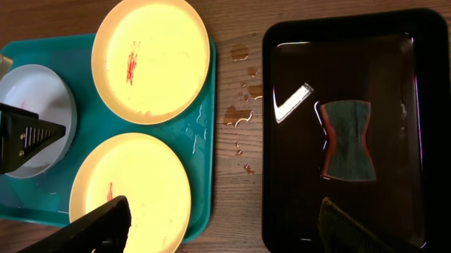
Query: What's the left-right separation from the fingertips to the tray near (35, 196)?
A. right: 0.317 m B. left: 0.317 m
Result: B
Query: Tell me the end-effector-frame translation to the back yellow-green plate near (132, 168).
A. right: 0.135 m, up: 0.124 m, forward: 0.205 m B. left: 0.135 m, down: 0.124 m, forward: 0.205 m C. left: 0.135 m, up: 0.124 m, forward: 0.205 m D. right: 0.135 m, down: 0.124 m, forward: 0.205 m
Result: B
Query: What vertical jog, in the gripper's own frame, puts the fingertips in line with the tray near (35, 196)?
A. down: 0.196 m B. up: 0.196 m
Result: A
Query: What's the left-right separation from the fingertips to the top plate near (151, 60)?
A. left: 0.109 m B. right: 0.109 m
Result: A
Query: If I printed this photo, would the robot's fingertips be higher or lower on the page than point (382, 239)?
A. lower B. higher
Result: B
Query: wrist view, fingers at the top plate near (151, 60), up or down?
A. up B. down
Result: A
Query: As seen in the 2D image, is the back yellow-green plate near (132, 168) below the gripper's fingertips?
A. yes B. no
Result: B
